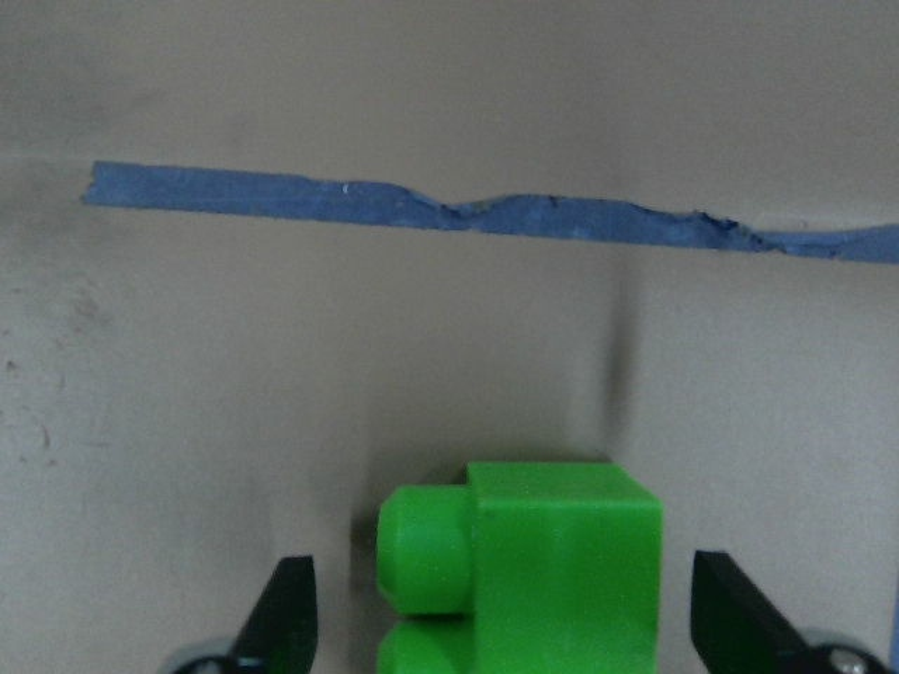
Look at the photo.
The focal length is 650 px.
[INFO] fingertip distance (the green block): 3.6 cm
